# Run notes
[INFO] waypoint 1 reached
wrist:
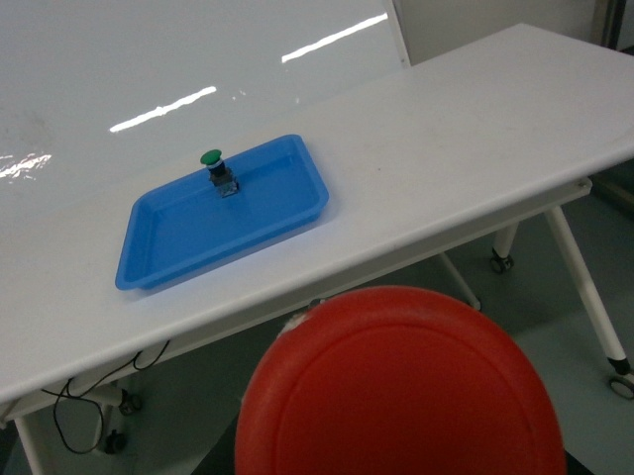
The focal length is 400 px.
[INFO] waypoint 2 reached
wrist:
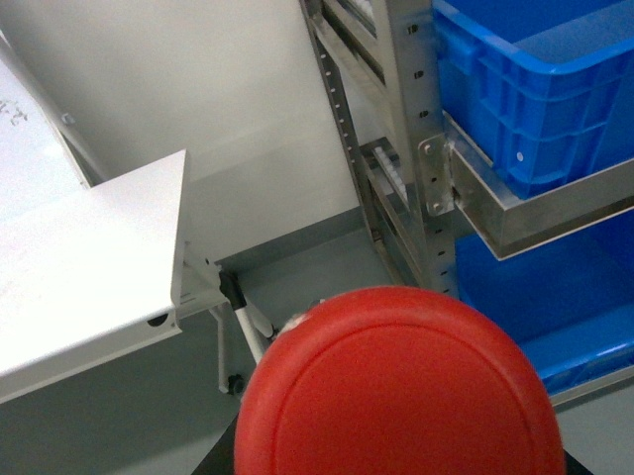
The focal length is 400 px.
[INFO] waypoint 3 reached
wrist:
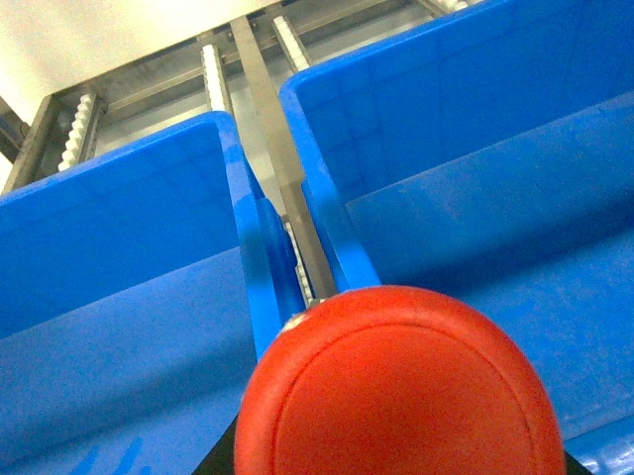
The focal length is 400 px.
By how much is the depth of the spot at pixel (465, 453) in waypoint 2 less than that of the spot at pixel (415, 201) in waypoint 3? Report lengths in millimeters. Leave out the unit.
358
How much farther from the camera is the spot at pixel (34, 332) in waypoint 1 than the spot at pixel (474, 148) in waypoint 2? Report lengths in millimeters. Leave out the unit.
92
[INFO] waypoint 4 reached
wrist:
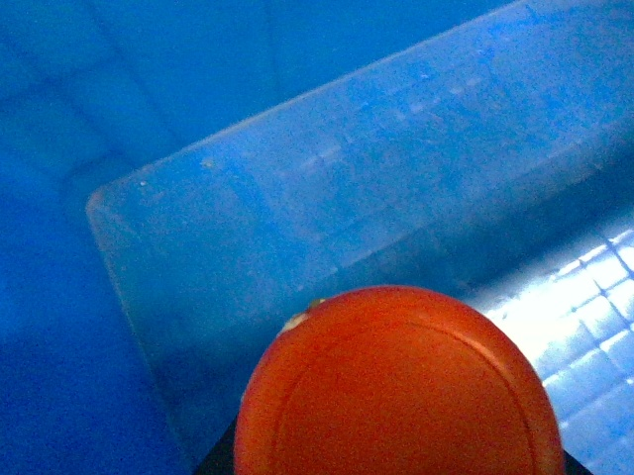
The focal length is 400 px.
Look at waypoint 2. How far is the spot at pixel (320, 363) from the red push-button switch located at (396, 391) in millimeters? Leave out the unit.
14
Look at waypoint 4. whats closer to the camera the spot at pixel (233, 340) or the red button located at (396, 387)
red button located at (396, 387)
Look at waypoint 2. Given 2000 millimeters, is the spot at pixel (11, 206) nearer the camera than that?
Yes
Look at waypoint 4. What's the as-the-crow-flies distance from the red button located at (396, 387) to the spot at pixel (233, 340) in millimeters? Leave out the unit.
157
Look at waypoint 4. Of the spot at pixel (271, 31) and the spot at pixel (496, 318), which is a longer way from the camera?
spot at pixel (496, 318)
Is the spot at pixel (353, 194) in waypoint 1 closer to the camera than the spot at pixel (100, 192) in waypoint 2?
Yes
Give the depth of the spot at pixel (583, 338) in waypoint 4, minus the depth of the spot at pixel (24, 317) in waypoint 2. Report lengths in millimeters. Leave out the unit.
-418
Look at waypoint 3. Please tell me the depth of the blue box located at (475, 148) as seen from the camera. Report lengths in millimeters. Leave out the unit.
441
